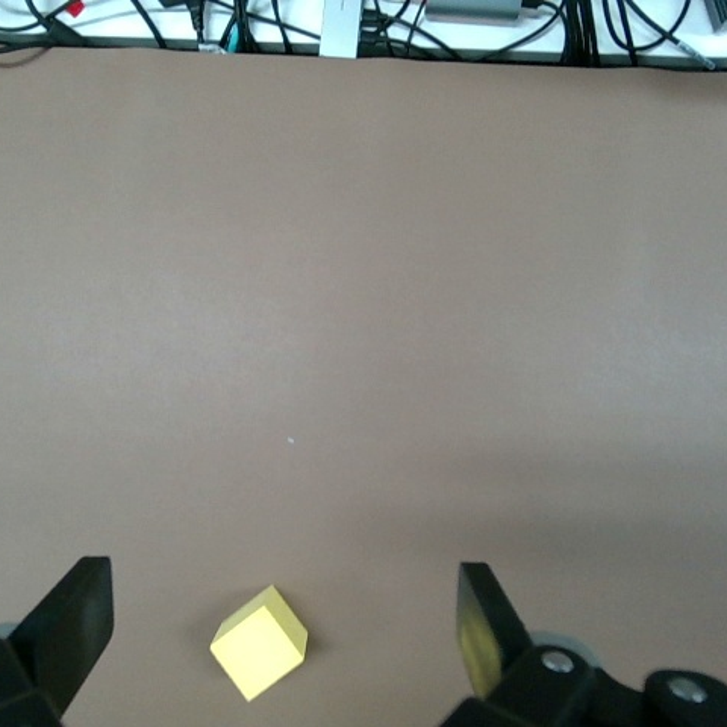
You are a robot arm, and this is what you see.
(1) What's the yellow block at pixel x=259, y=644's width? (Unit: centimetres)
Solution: I'd put it at 8.0 cm.
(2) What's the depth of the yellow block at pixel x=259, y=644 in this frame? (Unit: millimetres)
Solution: I'd say 525 mm.
